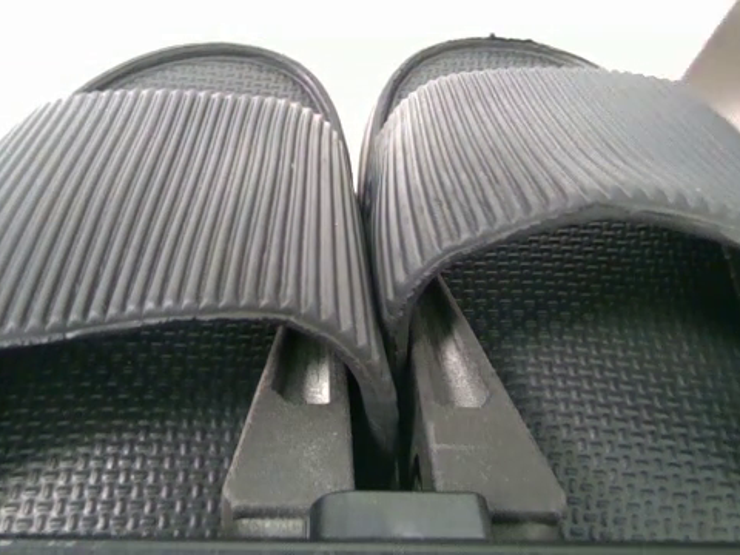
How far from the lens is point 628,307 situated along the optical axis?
114 mm

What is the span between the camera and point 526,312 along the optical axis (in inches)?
4.36

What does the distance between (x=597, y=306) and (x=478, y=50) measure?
0.079m

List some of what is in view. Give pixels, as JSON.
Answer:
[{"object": "black slippers", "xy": [179, 201]}]

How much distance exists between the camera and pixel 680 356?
0.108 m

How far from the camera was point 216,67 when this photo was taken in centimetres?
12.7

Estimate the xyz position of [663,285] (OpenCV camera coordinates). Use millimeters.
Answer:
(65, 2, 118)

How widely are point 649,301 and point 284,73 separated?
102 mm

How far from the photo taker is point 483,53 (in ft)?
0.470

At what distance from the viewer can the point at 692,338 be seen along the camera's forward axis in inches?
4.37

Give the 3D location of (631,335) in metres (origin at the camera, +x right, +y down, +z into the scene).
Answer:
(0.054, 0.012, 0.110)

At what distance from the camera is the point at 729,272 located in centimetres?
12.1

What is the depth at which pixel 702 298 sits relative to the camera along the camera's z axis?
0.384 ft
